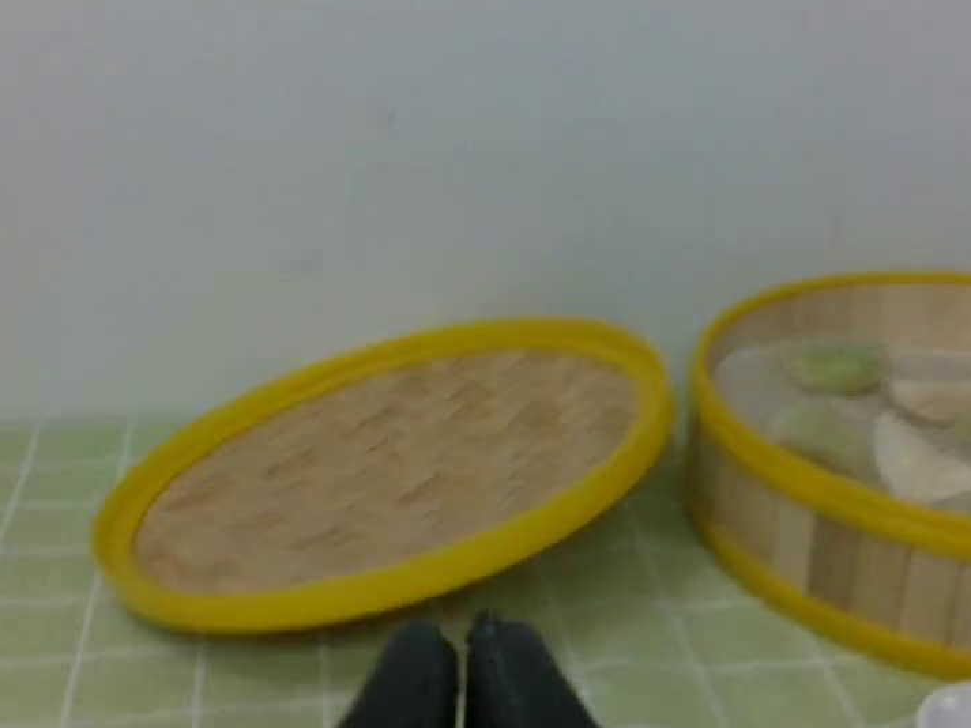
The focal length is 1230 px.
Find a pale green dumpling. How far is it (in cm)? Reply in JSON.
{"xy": [828, 365], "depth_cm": 61.0}
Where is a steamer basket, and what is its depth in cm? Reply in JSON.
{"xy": [960, 596], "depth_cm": 44.1}
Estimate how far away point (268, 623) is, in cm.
42.8
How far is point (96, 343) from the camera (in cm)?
64.8
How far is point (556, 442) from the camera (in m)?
0.532
